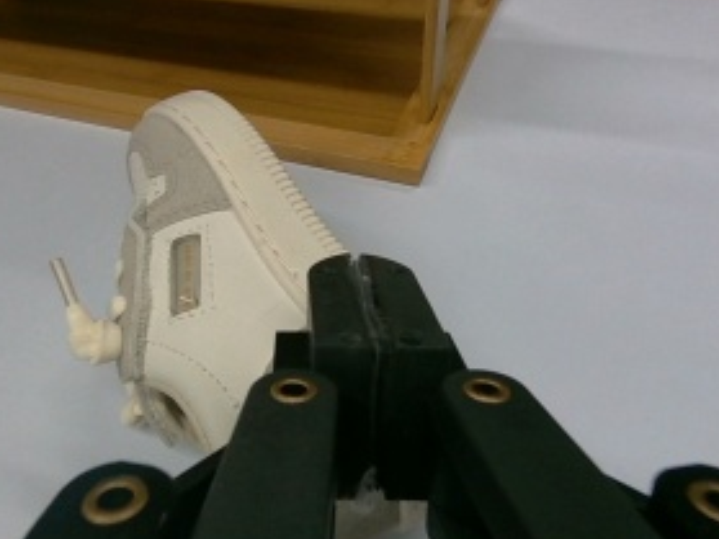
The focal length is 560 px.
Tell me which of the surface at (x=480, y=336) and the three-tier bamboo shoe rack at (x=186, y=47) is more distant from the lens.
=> The three-tier bamboo shoe rack at (x=186, y=47)
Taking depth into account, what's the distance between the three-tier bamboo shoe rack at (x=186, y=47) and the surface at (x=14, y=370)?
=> Approx. 0.235 metres
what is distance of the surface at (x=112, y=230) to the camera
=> Approx. 0.242 metres
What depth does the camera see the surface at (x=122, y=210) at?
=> Approx. 0.251 metres
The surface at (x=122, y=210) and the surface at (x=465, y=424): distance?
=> Approx. 0.226 metres
